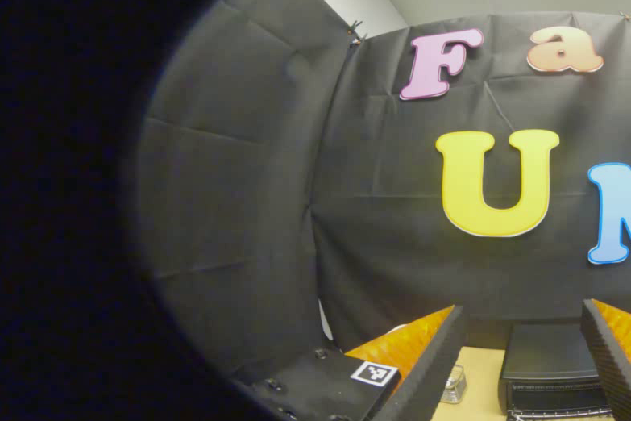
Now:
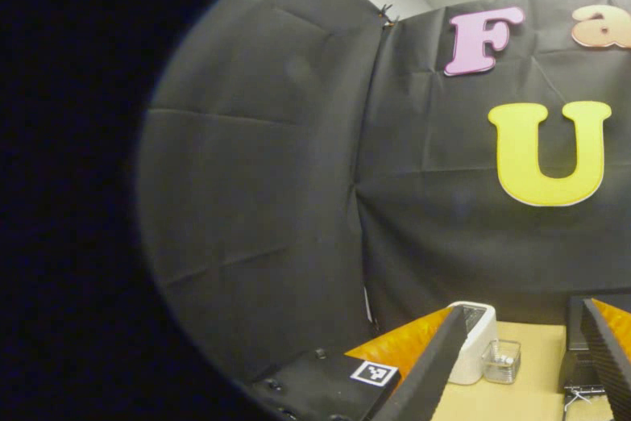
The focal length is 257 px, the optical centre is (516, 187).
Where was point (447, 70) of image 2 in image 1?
[402, 94]
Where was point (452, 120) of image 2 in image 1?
[402, 146]
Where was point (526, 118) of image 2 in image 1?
[472, 147]
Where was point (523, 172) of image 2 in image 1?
[467, 202]
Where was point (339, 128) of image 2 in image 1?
[298, 148]
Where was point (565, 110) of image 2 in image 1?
[512, 139]
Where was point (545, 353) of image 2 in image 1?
[490, 376]
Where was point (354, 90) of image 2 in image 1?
[315, 110]
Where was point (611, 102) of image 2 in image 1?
[560, 129]
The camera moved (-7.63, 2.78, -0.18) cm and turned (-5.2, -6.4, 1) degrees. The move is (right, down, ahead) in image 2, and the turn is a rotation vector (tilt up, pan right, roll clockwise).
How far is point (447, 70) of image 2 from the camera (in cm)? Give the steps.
In image 1: (402, 94)
Lens distortion: too large to triangulate
Depth ≈ 81.0 cm
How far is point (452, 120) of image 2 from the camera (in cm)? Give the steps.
In image 1: (402, 146)
Lens distortion: too large to triangulate
Depth ≈ 77.8 cm
